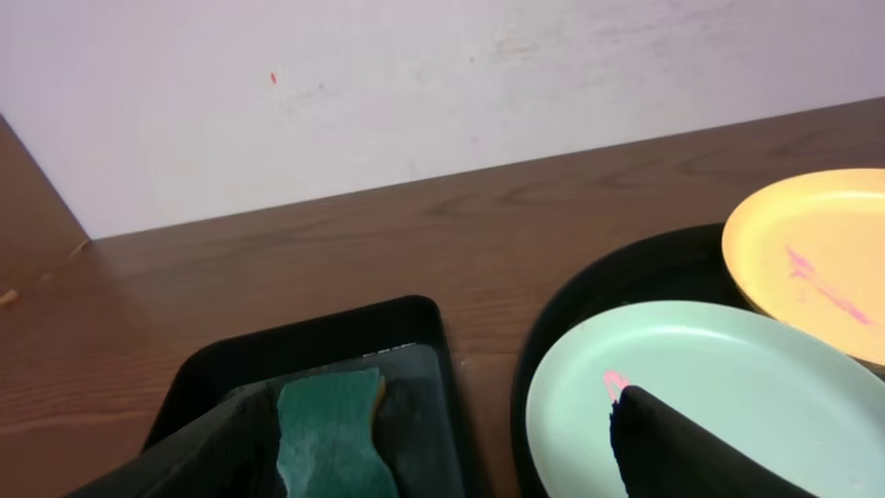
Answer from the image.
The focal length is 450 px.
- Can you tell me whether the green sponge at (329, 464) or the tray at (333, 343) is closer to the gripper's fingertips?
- the green sponge
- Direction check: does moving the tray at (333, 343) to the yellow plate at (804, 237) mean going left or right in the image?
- right
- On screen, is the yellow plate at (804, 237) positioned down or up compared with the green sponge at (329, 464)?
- up
